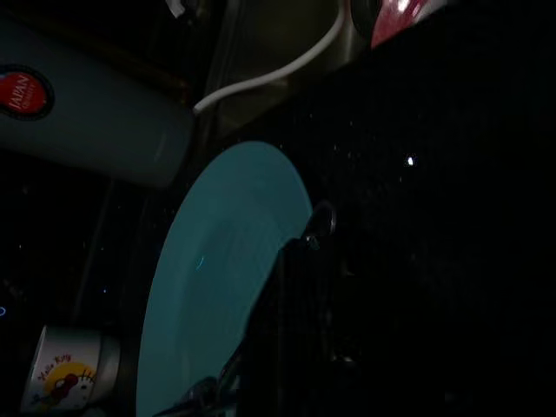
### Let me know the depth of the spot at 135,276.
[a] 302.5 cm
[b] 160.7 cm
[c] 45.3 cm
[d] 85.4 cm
[c]

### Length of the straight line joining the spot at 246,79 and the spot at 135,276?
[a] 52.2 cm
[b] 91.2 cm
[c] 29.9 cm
[c]

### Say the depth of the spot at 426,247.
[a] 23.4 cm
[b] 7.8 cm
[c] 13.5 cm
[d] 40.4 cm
[c]

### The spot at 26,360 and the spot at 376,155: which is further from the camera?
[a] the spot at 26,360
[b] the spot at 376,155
[a]

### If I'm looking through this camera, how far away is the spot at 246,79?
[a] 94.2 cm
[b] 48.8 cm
[b]

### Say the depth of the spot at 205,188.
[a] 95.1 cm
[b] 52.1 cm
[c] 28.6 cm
[c]

